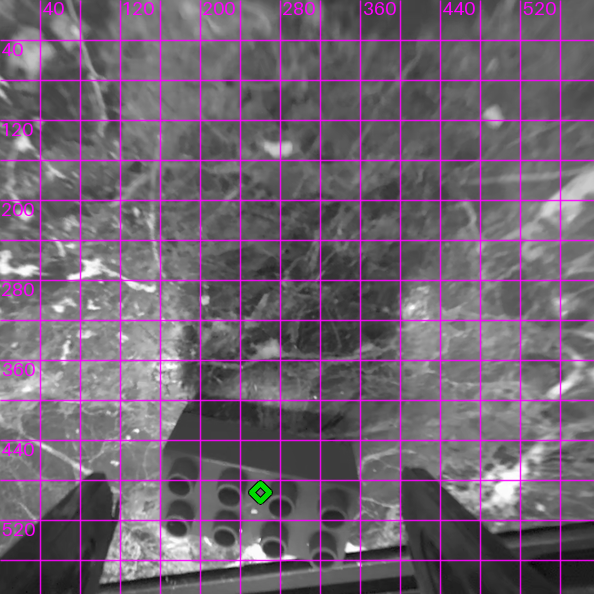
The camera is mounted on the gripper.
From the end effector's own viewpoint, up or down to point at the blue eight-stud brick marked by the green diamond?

Down

